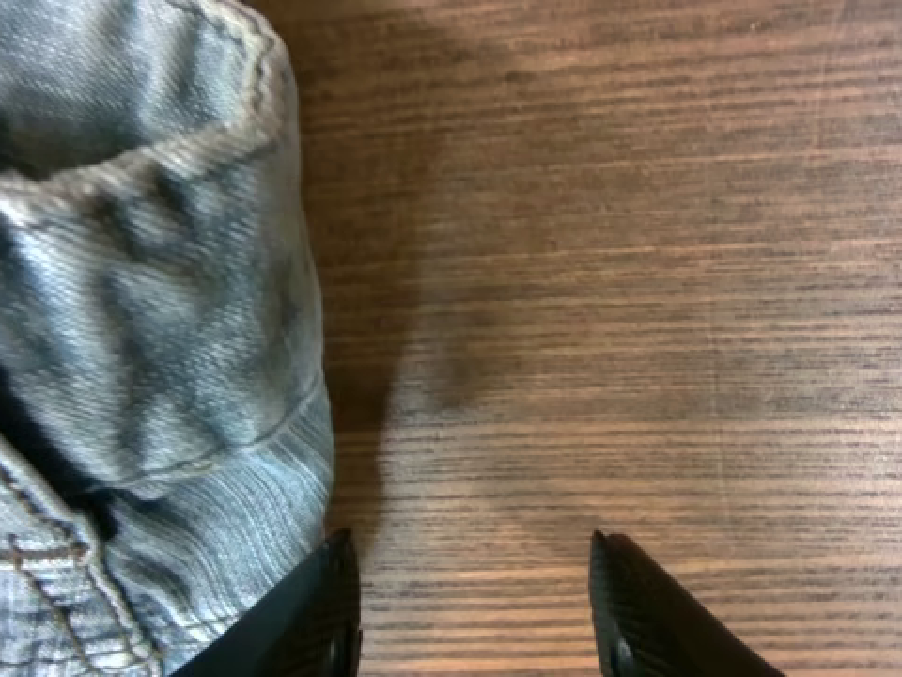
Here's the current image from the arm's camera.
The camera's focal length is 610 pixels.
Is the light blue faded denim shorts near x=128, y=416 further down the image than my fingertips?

no

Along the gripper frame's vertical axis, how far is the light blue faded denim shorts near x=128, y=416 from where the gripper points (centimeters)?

3.0 cm up

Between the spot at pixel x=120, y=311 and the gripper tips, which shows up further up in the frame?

the spot at pixel x=120, y=311

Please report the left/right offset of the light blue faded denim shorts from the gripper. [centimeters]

4.5 cm left

